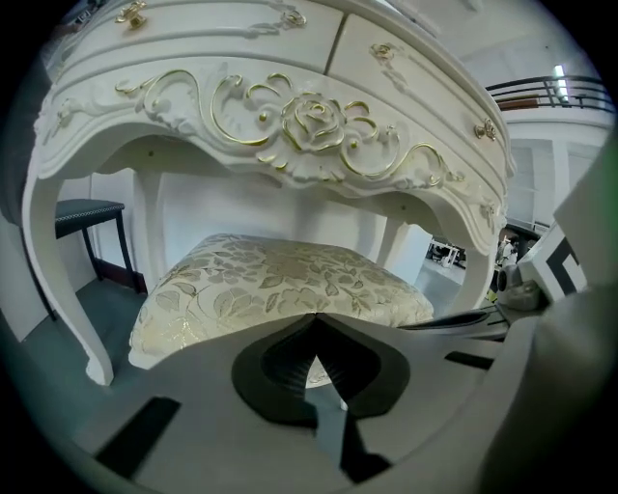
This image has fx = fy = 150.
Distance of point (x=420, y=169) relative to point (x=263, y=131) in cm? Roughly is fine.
12
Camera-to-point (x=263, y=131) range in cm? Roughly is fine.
7
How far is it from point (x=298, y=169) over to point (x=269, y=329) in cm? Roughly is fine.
10
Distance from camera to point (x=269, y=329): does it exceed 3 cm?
yes
